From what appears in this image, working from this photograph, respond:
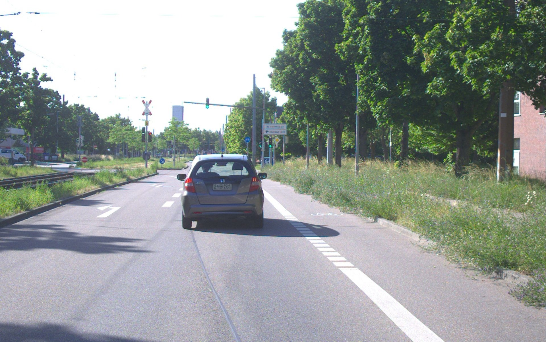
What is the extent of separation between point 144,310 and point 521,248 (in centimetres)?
534

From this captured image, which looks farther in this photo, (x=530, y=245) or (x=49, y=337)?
(x=530, y=245)

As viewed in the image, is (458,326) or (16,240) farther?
(16,240)

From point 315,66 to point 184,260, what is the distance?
45229 millimetres

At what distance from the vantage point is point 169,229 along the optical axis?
19282mm

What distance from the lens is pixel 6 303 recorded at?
9.87 meters

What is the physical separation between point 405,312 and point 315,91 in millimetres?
50222

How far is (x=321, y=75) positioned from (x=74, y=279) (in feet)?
156

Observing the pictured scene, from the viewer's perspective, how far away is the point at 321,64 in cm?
5828

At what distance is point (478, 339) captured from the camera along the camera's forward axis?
8.13 m

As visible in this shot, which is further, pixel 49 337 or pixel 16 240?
pixel 16 240

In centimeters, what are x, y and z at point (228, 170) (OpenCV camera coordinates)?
(-82, 6, 1883)

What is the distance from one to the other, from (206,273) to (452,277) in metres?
3.11

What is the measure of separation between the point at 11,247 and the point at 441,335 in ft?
30.5

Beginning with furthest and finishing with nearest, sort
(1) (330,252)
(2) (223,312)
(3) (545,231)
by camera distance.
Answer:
(1) (330,252)
(3) (545,231)
(2) (223,312)

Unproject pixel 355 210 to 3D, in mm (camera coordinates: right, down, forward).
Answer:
(2090, 1064, 24229)

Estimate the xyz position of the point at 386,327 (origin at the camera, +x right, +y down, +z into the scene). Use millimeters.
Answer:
(1026, 1421, 8706)

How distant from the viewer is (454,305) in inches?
390

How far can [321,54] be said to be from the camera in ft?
190

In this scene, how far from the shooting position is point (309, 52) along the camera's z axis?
199ft

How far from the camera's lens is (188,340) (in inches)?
318

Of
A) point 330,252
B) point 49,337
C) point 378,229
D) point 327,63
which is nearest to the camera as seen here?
point 49,337

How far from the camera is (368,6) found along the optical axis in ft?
118
